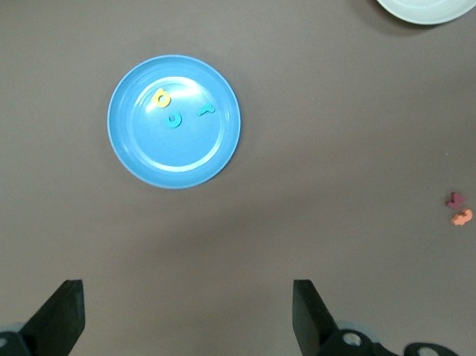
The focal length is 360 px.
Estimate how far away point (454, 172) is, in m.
0.558
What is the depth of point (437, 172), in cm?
55.8
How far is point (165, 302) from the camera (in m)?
0.584
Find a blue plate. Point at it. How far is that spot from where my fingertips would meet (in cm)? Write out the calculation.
Where the fingertips would meet: pixel (189, 287), depth: about 16.4 cm
Blue plate: pixel (174, 112), depth: about 53.9 cm
Ahead = object depth - fingertip depth = 53.9 - 16.4 = 37.5 cm
Right of the fingertips: about -4.7 cm
Down from the fingertips: about -12.4 cm
Total distance = sqrt(ahead^2 + right^2 + down^2) = sqrt(37.5^2 + (-4.7)^2 + (-12.4)^2) = 39.8 cm
